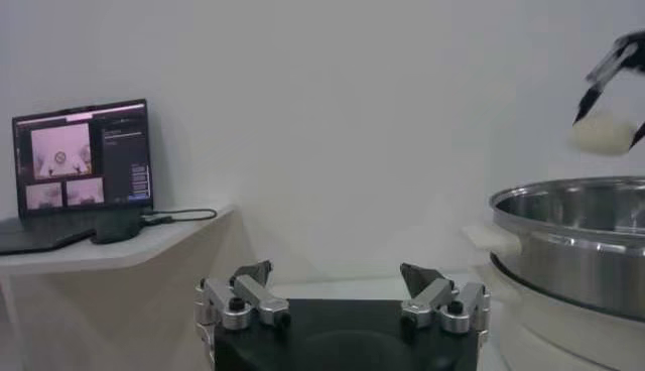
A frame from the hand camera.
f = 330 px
Prompt: Quick one: depth of the surface at (163, 302), in cm?
Response: 78.5

Prompt: Quick one: depth of the surface at (199, 73), in cm?
Response: 72.6

Prompt: Quick one: depth of the surface at (389, 25), in cm?
Response: 66.7

Prompt: Quick one: depth of the surface at (279, 208), in cm?
Response: 73.0

Prompt: Quick one: depth of the surface at (51, 109), in cm?
Response: 78.4

Prompt: Quick one: depth of the surface at (348, 153), in cm?
Response: 70.1

Prompt: What's the range from the camera to the surface at (172, 140), in cm?
Response: 74.7

